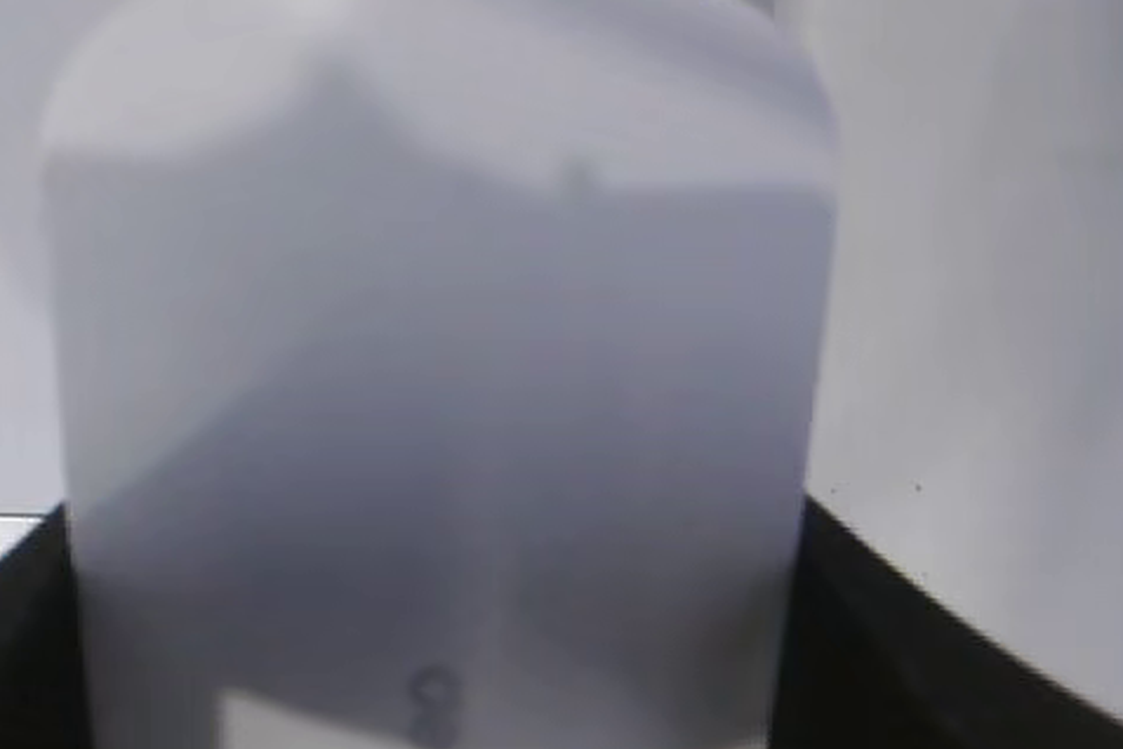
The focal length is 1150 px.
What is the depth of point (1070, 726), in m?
0.074
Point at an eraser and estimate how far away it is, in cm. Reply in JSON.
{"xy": [439, 394], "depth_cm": 9.4}
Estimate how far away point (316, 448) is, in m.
0.095
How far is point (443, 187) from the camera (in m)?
0.091
